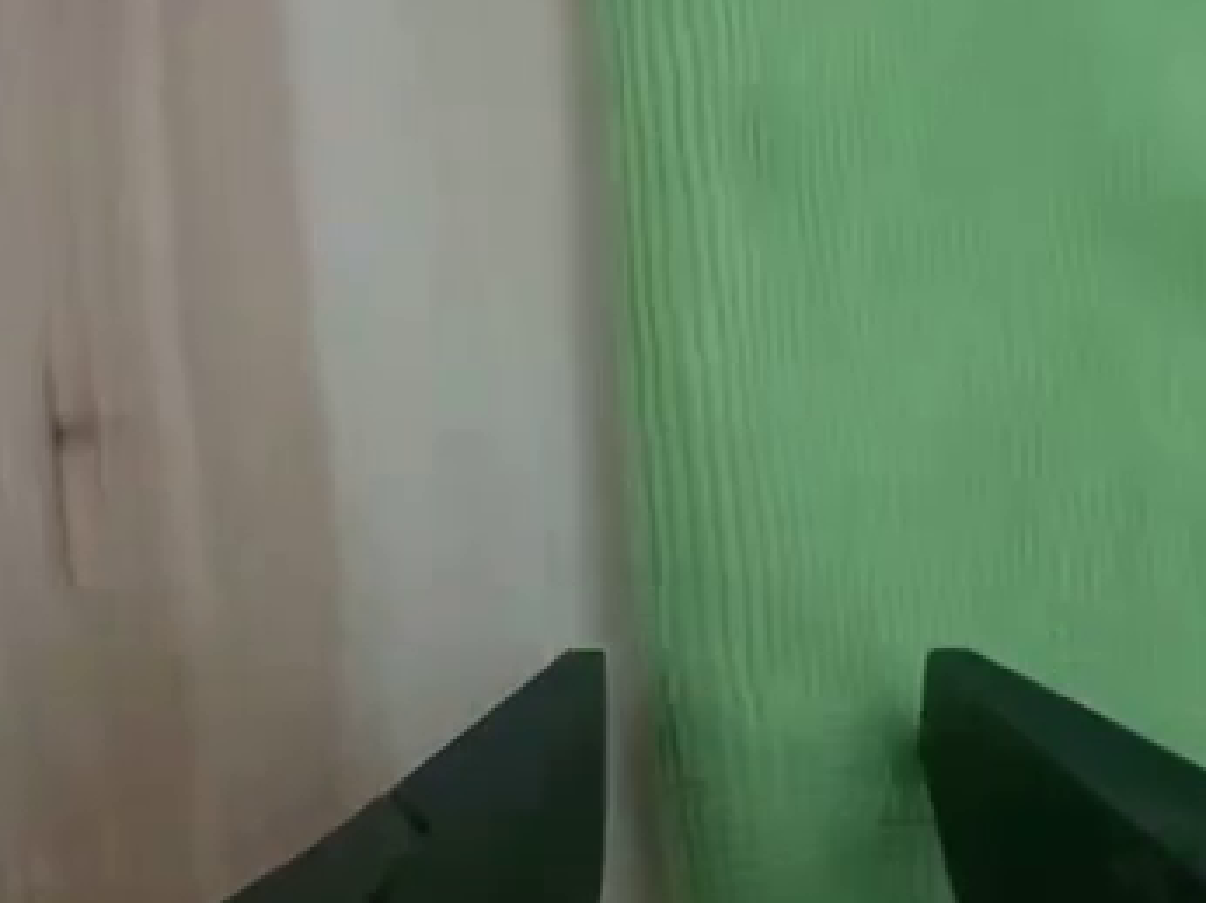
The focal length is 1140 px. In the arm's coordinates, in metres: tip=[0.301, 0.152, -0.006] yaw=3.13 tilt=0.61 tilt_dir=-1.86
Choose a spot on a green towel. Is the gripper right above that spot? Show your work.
Green towel: pixel (1169, 388)
Where the gripper would land: (742, 690)
Offset right in the image ≈ 0.054 m
Offset up in the image ≈ 0.037 m
Image right, in the arm's axes = (cos(yaw), sin(yaw)) = (cos(3.13), sin(3.13)) = (-1.000, 0.012)
Image up, in the arm's axes = (-sin(yaw), cos(yaw)) = (-0.012, -1.000)
Move = offset right × image right + offset up × image up = 0.054 × (-1.000, 0.012) + 0.037 × (-0.012, -1.000) = (-0.054, -0.036) m
Goal = tip + move = (0.301, 0.152) + (-0.054, -0.036) = (0.247, 0.116) m
Length of the move = √((-0.054)² + (-0.036)²) = 0.065 m
Lined up (within 0.02 m)? 0.065 ≥ 0.02, so no
